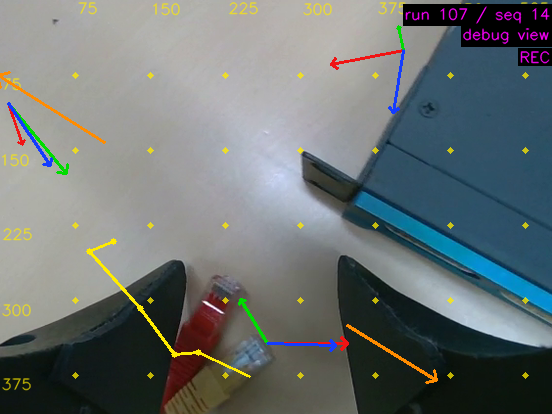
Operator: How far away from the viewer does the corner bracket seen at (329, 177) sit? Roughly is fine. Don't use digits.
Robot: thirteen centimetres
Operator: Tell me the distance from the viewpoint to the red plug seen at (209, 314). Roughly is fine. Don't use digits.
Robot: fifteen centimetres
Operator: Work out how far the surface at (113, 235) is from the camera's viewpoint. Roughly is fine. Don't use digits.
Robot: sixteen centimetres
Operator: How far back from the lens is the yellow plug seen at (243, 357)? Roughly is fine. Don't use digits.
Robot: fifteen centimetres
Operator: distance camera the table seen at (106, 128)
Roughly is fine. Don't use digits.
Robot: seventeen centimetres
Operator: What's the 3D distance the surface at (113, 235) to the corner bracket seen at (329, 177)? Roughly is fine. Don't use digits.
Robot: ten centimetres
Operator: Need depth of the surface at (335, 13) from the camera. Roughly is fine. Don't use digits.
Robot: seventeen centimetres
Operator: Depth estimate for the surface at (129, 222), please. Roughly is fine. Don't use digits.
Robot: sixteen centimetres
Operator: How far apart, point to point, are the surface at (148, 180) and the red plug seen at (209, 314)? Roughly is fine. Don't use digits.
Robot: six centimetres
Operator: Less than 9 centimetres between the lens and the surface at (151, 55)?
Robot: no
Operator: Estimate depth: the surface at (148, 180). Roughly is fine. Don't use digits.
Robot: seventeen centimetres
